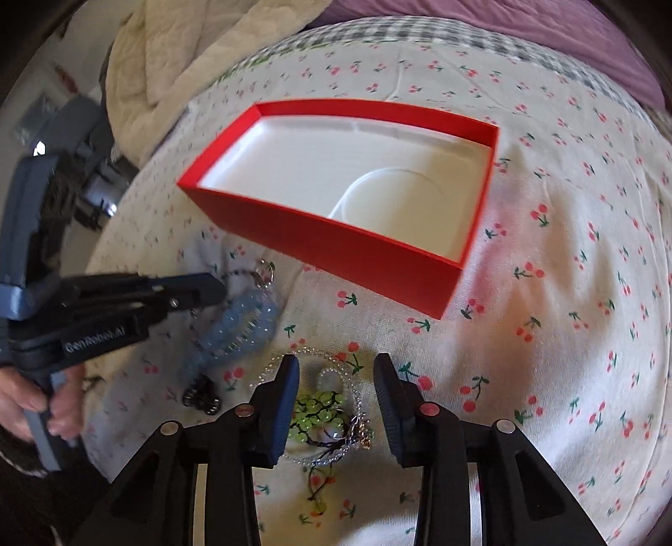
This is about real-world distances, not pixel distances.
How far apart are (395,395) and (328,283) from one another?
3.07 inches

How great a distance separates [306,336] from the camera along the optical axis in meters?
0.138

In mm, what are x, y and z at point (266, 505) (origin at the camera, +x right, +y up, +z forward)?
(-41, -121, 108)

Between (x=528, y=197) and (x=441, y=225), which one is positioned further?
(x=528, y=197)

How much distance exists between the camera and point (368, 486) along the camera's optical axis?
0.323 ft

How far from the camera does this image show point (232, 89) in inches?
11.27

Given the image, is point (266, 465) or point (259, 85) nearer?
point (266, 465)

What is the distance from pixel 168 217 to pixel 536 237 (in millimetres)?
310

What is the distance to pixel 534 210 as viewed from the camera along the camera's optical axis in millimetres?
120

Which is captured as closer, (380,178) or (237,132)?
(380,178)

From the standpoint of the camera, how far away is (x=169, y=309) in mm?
127

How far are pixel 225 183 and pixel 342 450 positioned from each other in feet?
0.583

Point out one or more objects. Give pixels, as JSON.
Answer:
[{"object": "silvery chain", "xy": [357, 403]}]

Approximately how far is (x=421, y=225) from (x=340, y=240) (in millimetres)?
37

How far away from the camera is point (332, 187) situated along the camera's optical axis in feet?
0.420

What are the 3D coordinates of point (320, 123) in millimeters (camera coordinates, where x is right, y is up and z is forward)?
(-11, 115, 145)

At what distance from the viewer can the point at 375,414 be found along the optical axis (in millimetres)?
114

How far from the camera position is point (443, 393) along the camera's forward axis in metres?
0.107
